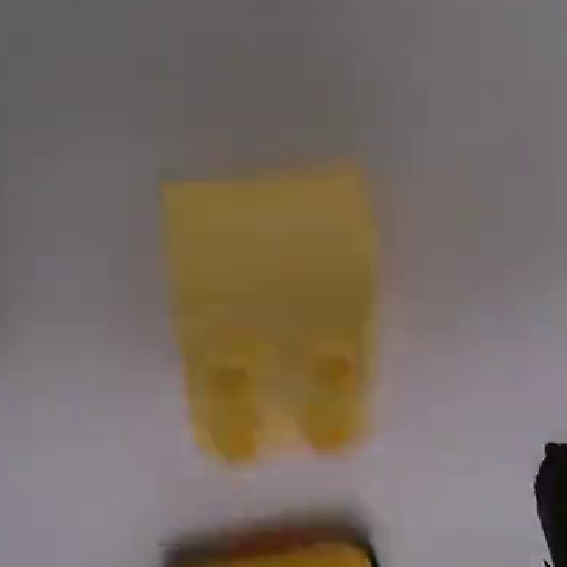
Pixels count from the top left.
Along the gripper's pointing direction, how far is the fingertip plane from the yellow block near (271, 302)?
0.021 m.
